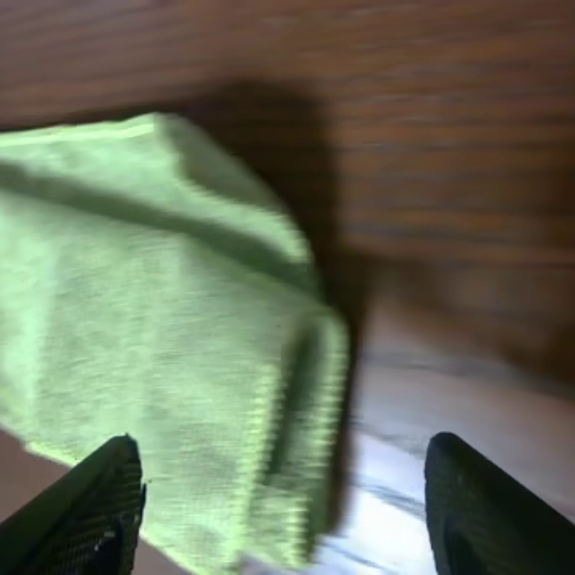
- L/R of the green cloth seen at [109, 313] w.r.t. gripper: left
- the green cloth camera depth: 16 centimetres
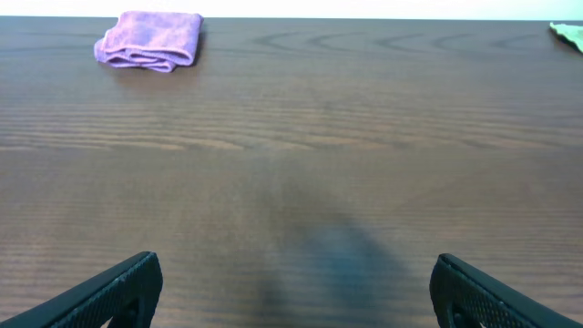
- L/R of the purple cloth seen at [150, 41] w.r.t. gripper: left
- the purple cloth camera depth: 40 centimetres
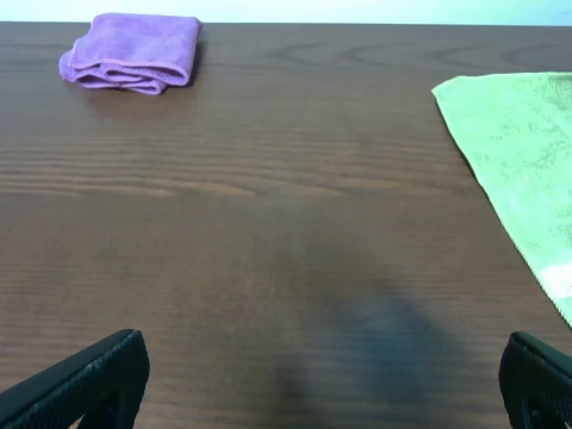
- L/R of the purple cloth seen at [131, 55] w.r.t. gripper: left
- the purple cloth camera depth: 40 centimetres
